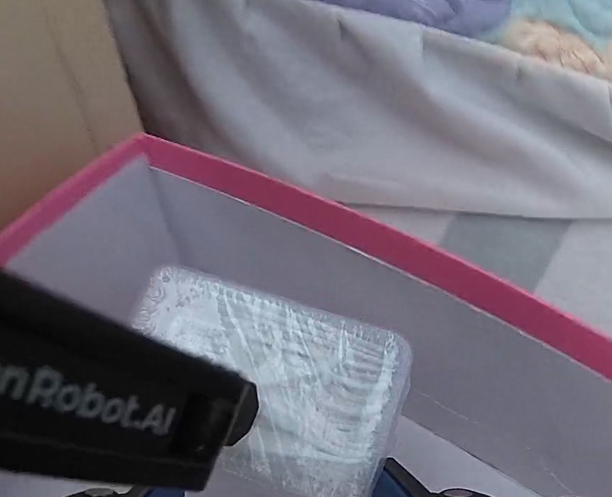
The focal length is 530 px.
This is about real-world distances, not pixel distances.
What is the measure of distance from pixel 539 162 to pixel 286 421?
221 millimetres

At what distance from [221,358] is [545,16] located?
0.781 feet

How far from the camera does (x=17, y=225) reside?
0.614 feet

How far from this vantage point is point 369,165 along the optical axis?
0.316m

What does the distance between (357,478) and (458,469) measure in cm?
11.6

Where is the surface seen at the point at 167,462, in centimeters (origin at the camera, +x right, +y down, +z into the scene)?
(-2.0, 3.1, 7.1)

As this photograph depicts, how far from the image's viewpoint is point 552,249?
28.2 cm

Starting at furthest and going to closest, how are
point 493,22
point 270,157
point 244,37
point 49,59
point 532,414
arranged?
1. point 270,157
2. point 244,37
3. point 493,22
4. point 49,59
5. point 532,414

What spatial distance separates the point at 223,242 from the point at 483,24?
175mm

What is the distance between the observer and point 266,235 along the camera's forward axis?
20.5cm

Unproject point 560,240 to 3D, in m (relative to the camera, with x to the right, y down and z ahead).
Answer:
(0.147, -0.010, 0.282)

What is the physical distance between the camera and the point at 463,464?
0.210 meters

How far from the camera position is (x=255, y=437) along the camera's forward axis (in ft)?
0.399

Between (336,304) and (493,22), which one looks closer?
(336,304)

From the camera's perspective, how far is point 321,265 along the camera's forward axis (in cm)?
19.5

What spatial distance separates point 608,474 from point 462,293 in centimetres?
8.9

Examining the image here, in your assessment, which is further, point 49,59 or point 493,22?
point 493,22

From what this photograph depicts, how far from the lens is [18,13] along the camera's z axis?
0.659 feet

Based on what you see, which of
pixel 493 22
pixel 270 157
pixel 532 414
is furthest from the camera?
pixel 270 157

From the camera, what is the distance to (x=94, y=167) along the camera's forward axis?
0.208 meters

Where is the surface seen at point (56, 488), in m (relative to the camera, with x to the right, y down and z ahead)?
(-0.120, 0.112, 0.213)

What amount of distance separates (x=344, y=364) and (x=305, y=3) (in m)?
0.215

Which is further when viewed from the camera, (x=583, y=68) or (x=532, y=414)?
(x=583, y=68)
